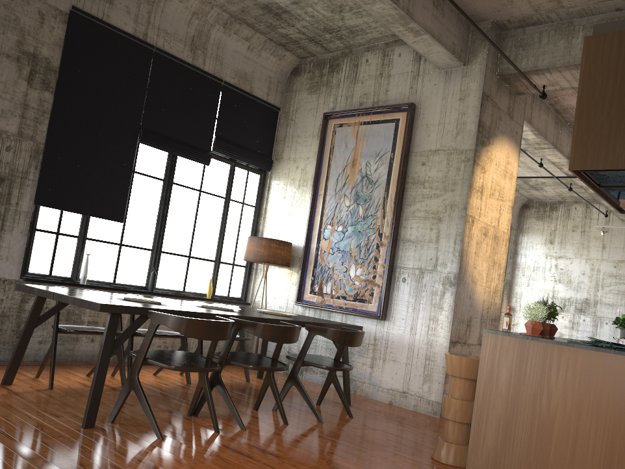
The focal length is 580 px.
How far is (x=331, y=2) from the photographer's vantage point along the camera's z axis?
795cm

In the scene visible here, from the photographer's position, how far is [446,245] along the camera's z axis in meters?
7.61

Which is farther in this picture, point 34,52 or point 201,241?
point 201,241

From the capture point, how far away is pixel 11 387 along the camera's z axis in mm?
5546

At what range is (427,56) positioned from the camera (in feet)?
25.4

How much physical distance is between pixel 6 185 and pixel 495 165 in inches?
248

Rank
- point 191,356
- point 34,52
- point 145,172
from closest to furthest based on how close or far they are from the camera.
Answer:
point 191,356, point 34,52, point 145,172

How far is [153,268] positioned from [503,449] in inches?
222

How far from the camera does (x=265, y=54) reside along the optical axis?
31.5ft

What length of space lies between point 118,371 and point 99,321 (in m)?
0.86

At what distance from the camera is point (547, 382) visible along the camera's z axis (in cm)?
402

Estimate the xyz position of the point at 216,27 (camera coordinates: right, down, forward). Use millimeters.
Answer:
(-1454, -3138, 8831)

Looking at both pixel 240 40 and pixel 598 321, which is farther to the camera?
pixel 598 321

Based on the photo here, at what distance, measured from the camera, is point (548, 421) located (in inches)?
156

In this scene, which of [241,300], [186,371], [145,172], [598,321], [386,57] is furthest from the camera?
[598,321]

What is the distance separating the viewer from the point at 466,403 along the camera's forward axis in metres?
5.14

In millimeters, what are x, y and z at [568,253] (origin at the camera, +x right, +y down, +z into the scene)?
(7729, 560, 17330)

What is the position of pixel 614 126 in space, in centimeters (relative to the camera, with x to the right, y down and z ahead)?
(214, -76, 409)

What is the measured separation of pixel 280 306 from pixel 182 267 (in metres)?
1.69

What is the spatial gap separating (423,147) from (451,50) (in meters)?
1.32

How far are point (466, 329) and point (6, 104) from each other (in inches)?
249

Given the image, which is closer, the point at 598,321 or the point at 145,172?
the point at 145,172

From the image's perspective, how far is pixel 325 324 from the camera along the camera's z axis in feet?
22.4
